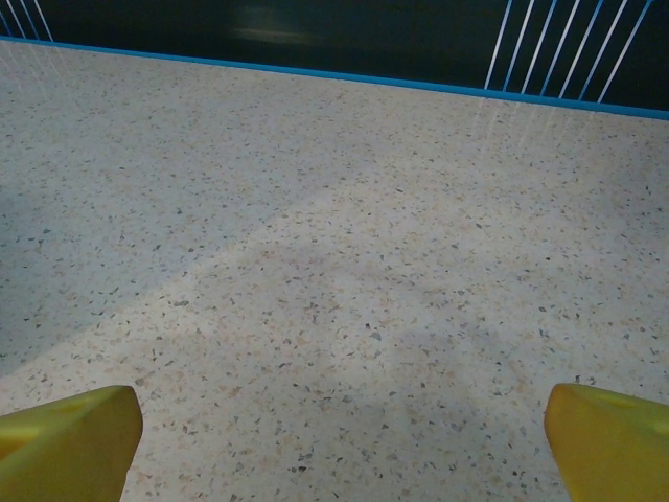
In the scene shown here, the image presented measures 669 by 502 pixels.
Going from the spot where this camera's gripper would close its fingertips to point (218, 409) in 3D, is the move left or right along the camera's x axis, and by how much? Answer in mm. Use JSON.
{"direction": "left", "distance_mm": 52}

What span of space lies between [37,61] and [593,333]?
54.0 cm

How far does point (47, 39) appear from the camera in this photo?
48.7cm

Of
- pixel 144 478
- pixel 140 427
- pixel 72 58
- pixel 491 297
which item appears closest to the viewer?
pixel 140 427

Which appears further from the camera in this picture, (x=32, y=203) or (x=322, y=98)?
(x=322, y=98)

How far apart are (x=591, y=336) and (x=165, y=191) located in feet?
0.874

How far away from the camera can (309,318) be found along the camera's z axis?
20.7 centimetres

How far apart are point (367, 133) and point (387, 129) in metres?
0.019

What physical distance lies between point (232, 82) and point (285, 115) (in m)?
0.085

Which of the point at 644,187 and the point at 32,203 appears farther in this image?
the point at 644,187

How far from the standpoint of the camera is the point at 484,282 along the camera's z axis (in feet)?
0.743

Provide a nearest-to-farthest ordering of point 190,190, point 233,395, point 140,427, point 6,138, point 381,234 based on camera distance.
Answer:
point 140,427 → point 233,395 → point 381,234 → point 190,190 → point 6,138

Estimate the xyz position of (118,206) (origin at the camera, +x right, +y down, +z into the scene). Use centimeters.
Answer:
(-14.1, -3.1, 26.3)

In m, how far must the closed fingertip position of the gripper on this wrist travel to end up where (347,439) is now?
0.085

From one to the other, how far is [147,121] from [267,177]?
0.130 meters

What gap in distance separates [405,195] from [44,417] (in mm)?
237

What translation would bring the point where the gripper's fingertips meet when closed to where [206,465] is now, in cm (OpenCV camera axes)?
(-5.2, 4.8, 6.6)

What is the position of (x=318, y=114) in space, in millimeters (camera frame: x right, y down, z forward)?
(-15, -121, 352)

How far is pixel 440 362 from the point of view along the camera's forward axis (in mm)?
192

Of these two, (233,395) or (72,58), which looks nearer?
(233,395)

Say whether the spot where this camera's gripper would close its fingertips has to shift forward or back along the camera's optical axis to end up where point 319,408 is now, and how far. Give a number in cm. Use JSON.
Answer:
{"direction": "forward", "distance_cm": 8.3}

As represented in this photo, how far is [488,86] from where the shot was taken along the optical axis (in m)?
0.417

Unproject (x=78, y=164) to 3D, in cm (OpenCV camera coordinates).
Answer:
(-18.6, -6.6, 29.4)

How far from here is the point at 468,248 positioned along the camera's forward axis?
244mm

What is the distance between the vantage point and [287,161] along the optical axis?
0.302 metres

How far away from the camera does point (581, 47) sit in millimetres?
374

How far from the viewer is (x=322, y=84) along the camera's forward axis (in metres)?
0.393
